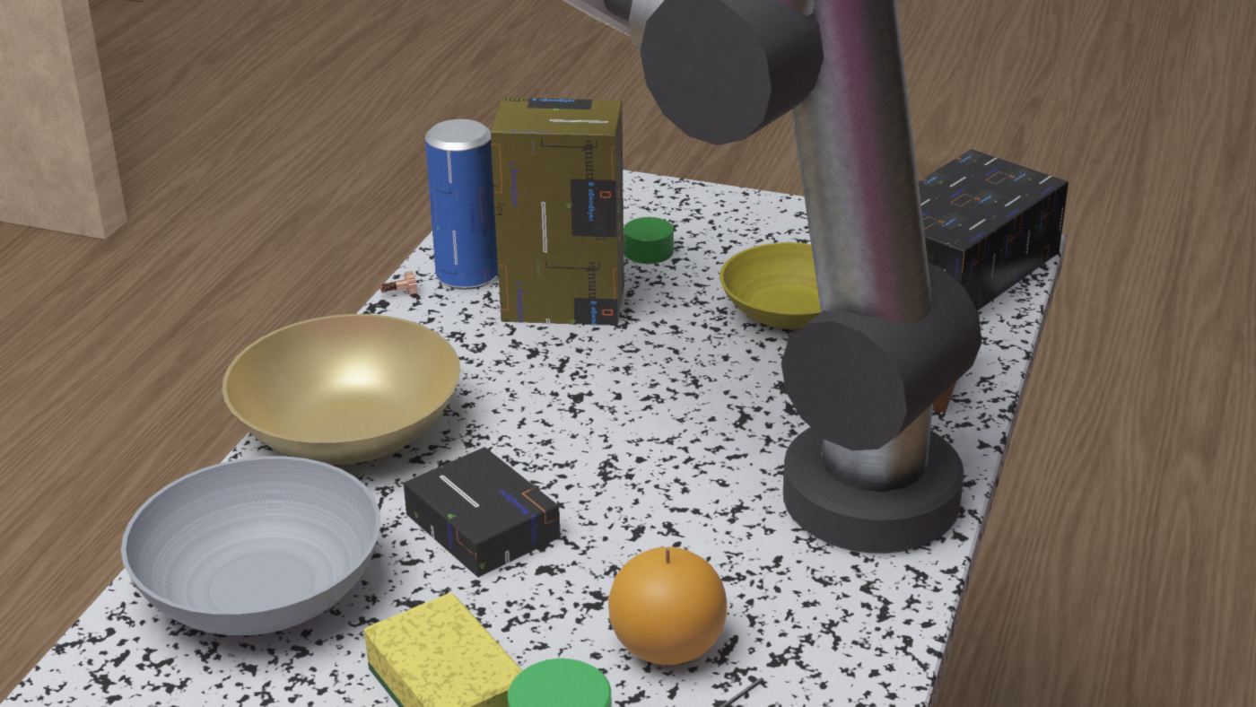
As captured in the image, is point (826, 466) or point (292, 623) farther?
point (826, 466)

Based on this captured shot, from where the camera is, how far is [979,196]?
4.884 ft

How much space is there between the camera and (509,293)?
4.741 ft

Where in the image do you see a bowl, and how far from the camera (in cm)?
(773,283), 149.5 cm

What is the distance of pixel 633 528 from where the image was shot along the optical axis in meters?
1.230

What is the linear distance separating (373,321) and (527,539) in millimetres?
260

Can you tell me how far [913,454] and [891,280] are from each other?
0.439 ft

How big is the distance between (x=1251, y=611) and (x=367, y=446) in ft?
4.394

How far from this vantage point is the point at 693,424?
52.55 inches

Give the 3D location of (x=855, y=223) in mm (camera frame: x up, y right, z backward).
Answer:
(80, 140, -1113)

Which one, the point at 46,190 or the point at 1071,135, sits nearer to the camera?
the point at 46,190

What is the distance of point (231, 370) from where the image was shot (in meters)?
1.313

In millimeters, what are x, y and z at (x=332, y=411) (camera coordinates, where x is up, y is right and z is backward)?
(-43, -220, -1347)

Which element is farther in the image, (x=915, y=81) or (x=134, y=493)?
(x=915, y=81)

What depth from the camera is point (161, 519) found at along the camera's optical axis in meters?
1.187

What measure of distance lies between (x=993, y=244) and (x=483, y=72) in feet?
7.354

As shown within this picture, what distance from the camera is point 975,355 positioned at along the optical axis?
120.3 cm

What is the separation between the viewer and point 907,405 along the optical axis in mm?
1131
